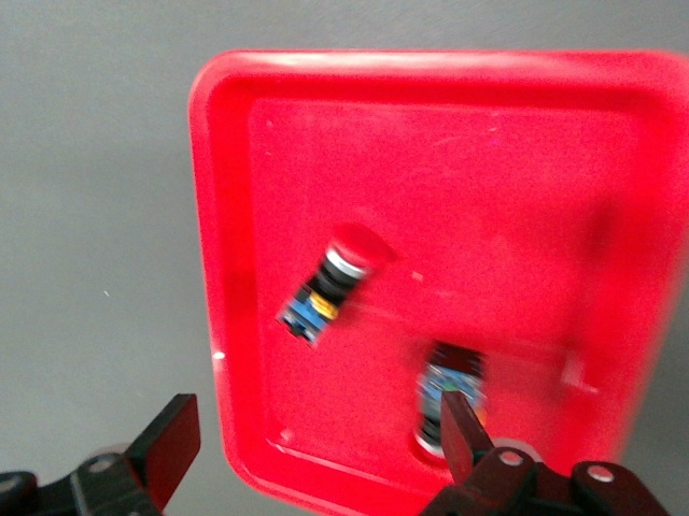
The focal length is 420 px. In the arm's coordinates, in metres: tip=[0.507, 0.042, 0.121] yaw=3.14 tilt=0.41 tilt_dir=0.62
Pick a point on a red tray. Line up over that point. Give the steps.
Red tray: at (518, 176)
Where the gripper would land: (395, 298)
Gap right in the image ≈ 0.068 m
Gap up in the image ≈ 0.081 m
Image right, in the arm's axes = (cos(yaw), sin(yaw)) = (cos(3.14), sin(3.14)) = (-1.000, 0.002)
Image up, in the arm's axes = (-sin(yaw), cos(yaw)) = (-0.002, -1.000)
Move = gap right × image right + gap up × image up = 0.068 × (-1.000, 0.002) + 0.081 × (-0.002, -1.000) = (-0.068, -0.081) m
Target = tip + move = (0.507, 0.042) + (-0.068, -0.081) = (0.439, -0.039) m
Length of the move = √((-0.068)² + (-0.081)²) = 0.106 m
Already lined up (within 0.02 m)? 0.106 ≥ 0.02, so no
